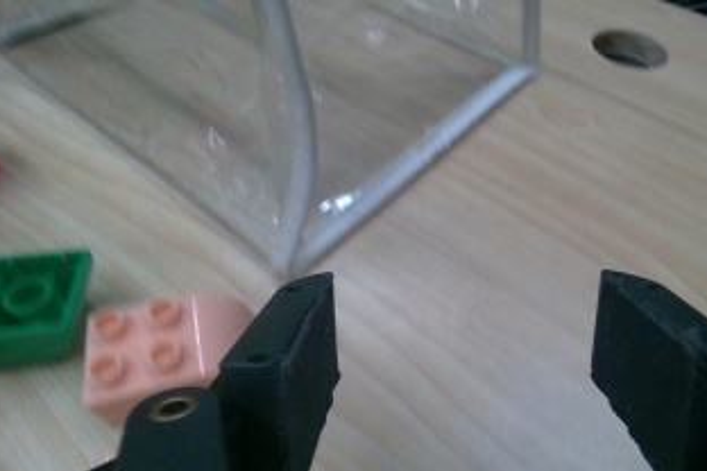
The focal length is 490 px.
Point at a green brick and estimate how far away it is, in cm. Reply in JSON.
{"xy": [14, 306], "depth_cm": 15.7}
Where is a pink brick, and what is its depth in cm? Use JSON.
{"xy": [159, 345], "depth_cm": 15.0}
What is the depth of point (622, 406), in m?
0.09
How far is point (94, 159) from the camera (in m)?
0.23
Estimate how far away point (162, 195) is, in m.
0.21
